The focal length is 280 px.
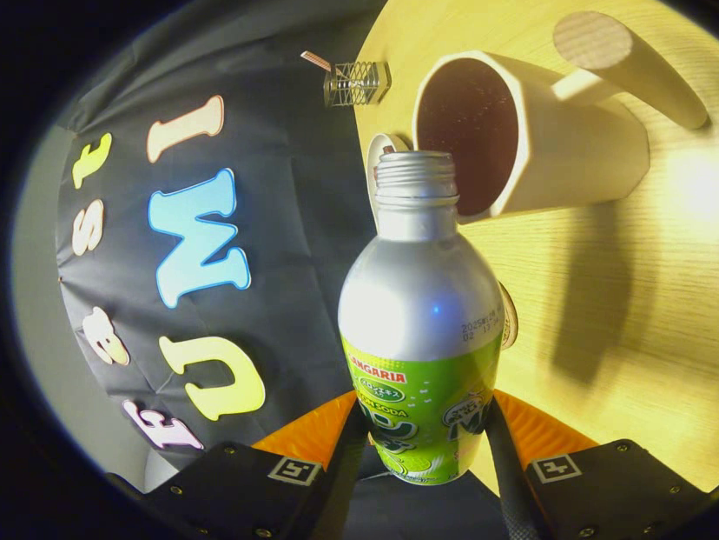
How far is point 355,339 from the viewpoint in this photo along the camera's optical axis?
9.2 centimetres

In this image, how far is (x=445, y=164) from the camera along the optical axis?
0.081 m

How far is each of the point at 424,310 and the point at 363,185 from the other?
2.360 feet

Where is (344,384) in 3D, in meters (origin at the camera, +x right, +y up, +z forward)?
(-0.057, -0.365, 0.744)

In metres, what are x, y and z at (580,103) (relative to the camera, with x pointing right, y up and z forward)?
(0.075, 0.075, 0.063)

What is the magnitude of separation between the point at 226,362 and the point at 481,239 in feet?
2.443

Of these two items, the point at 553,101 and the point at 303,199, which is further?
the point at 303,199

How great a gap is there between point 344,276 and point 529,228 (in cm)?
56.1

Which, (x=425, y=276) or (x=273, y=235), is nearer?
(x=425, y=276)

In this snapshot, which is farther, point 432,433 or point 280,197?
point 280,197

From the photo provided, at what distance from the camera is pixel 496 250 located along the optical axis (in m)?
0.263

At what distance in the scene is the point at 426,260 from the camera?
3.30 inches

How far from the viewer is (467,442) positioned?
105mm

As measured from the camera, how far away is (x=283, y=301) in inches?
28.49

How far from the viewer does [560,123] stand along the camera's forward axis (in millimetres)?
69

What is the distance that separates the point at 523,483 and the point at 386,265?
0.299ft

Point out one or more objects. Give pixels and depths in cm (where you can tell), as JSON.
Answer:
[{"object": "silver bottle", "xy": [418, 305], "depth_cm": 8.0}, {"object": "small round disc", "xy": [508, 316]}, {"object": "cream cup", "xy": [575, 149], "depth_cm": 7.6}, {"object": "wooden table", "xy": [696, 305]}, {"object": "wooden peg handle", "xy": [627, 66]}]

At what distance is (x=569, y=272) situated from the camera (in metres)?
0.180
